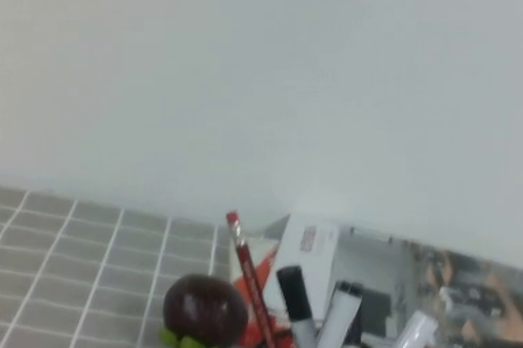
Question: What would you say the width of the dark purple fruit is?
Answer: 6.2 cm

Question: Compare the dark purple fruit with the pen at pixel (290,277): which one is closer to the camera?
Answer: The pen

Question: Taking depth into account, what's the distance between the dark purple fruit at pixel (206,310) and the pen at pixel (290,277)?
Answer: 14.2 cm

